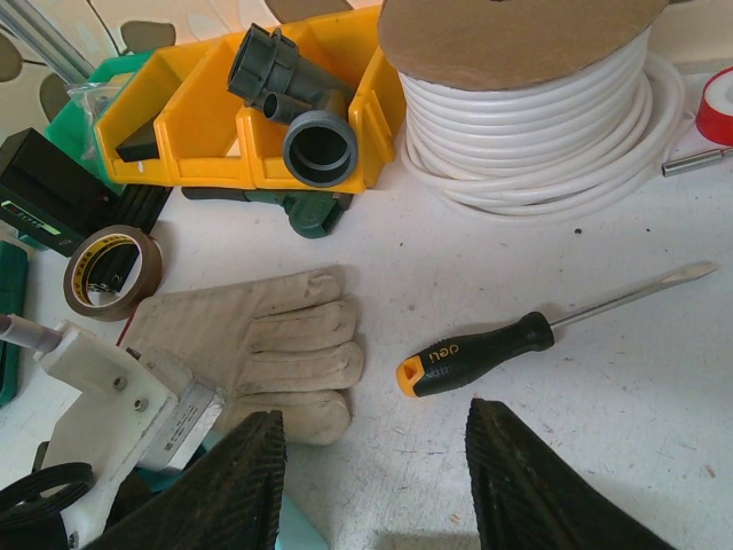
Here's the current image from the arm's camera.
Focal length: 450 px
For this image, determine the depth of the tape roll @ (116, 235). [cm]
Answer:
About 45.9 cm
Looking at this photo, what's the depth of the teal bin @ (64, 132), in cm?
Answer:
About 58.1 cm
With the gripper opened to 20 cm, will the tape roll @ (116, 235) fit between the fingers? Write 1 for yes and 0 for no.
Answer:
1
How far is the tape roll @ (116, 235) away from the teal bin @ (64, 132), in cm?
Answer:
About 23.5 cm
